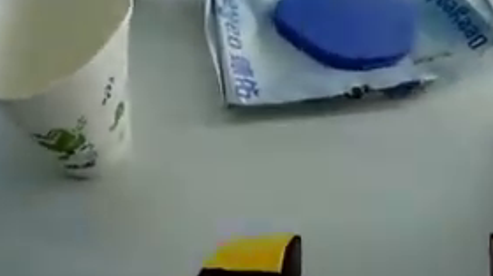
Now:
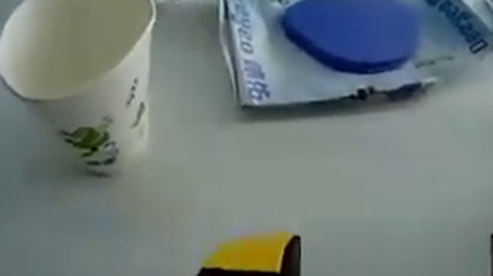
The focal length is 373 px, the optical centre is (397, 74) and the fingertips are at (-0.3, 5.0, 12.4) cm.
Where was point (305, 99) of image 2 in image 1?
[296, 97]
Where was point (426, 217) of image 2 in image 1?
[424, 219]
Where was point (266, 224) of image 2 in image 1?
[260, 226]
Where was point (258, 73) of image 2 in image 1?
[246, 70]
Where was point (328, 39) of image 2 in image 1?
[321, 34]
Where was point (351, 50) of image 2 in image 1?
[345, 45]
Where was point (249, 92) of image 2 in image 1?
[236, 90]
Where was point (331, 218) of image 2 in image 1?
[325, 221]
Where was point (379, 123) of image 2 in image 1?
[374, 123]
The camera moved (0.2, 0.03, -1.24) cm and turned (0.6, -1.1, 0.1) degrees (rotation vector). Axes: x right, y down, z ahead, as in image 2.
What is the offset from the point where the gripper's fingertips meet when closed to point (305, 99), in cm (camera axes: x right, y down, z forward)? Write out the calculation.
Match in image 1: (296, 97)
Lens distortion: small
Without the rotation = (296, 97) rotated by (-0.6, 1.1, -0.1) degrees = (304, 101)
Shift in y = 101 − 99 = 2 px, too small to triangulate
Depth ≈ 21.5 cm
Right of the camera = (x − centre x) × depth ÷ focal length = (305 − 397) × 21.5 ÷ 373 = -5.3 cm
Down from the camera = (y − centre y) × depth ÷ focal length = (99 − 74) × 21.5 ÷ 373 = 1.4 cm
Offset = (right, down, depth) − fingertips = (-5.3, 1.4, 21.5) − (-0.3, 5.0, 12.4) = (-5.0, -3.6, 9.1) cm
Between the fingers? no
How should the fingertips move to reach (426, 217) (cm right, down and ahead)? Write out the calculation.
Match in image 1: (424, 219)
Lens distortion: small
Without the rotation = (424, 219) rotated by (-0.6, 1.1, -0.1) degrees = (432, 224)
Shift in y = 224 − 217 = 7 px, too small to triangulate
Depth ≈ 20.3 cm
Right of the camera ≈ 1.7 cm
Down from the camera ≈ 8.2 cm
Offset = (right, down, depth) − fingertips = (1.7, 8.2, 20.3) − (-0.3, 5.0, 12.4) = (2.0, 3.2, 7.9) cm
Between the fingers? no
